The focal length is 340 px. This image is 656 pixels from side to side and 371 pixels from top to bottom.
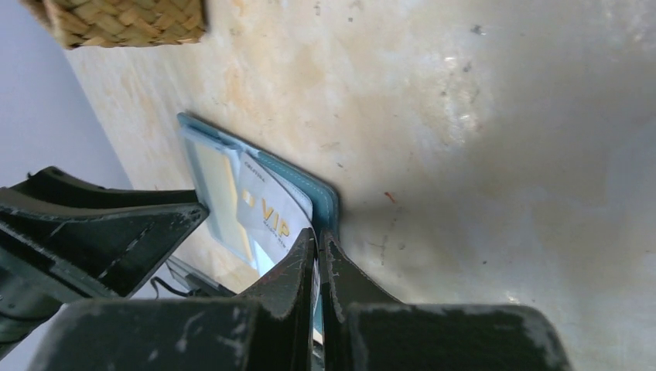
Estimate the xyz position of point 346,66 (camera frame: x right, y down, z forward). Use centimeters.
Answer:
(0.6, -4.0, 11.1)

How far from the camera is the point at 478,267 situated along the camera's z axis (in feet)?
0.344

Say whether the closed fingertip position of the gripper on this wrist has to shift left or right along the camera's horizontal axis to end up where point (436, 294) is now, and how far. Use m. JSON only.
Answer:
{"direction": "right", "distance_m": 0.045}

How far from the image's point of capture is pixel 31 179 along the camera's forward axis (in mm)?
238

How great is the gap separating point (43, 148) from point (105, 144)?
92mm

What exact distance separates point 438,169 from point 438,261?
36 millimetres

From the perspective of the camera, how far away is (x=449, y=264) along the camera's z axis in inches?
4.47

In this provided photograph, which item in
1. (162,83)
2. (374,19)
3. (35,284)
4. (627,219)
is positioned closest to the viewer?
(627,219)

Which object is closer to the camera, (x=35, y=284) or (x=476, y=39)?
(x=476, y=39)

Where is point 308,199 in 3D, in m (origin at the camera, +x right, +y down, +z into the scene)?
(-0.009, 0.005, 0.154)

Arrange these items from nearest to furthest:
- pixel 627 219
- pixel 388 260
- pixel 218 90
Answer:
pixel 627 219, pixel 388 260, pixel 218 90

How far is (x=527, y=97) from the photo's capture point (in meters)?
0.075

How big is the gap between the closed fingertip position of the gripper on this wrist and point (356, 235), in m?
0.016

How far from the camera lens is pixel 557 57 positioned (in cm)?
6.8

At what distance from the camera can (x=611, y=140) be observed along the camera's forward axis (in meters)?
0.067

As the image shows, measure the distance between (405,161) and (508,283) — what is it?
1.88 inches

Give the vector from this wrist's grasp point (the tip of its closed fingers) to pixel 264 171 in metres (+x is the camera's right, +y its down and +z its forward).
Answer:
(-0.029, -0.029, 0.026)

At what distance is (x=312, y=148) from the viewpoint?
145 millimetres

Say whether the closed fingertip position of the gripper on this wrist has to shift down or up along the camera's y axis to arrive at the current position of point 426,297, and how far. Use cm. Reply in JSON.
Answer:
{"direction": "down", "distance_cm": 2.2}

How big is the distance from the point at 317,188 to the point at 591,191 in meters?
0.098

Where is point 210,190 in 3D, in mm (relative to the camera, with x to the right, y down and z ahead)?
(-83, 2, 234)

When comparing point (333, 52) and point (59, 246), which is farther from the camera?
point (59, 246)

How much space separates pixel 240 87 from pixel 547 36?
0.449 feet

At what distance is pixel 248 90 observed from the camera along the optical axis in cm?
16.5

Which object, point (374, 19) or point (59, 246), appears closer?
point (374, 19)

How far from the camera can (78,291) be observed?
0.710ft
